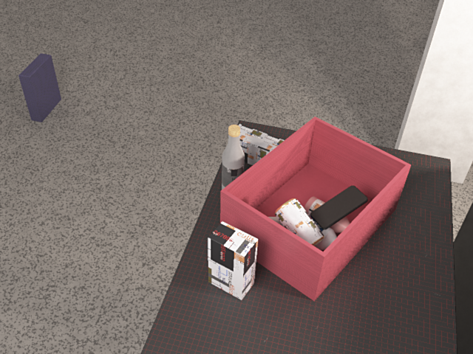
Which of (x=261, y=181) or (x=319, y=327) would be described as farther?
(x=261, y=181)

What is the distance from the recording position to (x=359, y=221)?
50.22 inches

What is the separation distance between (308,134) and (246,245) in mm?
476

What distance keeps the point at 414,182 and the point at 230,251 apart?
0.692 m

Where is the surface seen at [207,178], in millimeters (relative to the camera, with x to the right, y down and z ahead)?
(-143, 9, 2688)

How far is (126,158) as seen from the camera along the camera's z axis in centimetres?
277.9

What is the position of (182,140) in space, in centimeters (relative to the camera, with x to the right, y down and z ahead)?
(-28.7, -19.3, 289.3)

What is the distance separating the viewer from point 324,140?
5.111 ft

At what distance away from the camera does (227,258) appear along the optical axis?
122.4cm

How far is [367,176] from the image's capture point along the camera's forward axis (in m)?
1.519

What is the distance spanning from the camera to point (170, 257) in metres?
2.334

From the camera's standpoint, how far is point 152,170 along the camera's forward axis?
107.00 inches

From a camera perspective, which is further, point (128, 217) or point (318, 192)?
point (128, 217)

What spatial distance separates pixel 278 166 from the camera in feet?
4.899

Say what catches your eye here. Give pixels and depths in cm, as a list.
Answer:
- phone [338, 207]: 139.9 cm
- box [232, 259]: 121.6 cm

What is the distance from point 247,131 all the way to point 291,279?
50.6cm

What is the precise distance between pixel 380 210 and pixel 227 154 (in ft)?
1.369

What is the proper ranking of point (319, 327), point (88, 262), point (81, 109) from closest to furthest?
point (319, 327) → point (88, 262) → point (81, 109)
